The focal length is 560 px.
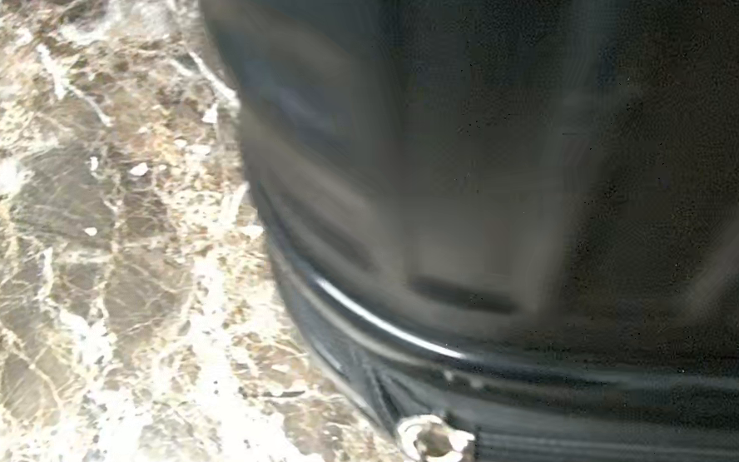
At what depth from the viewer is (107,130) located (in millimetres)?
287

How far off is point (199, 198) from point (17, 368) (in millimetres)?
102

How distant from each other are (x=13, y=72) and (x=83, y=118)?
0.204 feet

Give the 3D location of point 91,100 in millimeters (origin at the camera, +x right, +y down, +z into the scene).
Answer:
(-148, -63, 298)

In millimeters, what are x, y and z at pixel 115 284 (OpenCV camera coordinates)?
(-112, 22, 238)

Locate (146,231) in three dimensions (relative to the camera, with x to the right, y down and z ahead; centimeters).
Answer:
(-10.2, 0.1, 25.2)

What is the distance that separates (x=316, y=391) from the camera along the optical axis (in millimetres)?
207

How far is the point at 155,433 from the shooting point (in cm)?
20.3

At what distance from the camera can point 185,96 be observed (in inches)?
11.57

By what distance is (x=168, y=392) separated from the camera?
0.211 metres

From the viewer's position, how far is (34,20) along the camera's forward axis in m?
0.338

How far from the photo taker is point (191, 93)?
29.5cm

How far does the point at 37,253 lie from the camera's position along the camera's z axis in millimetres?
250

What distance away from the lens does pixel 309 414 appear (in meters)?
0.202
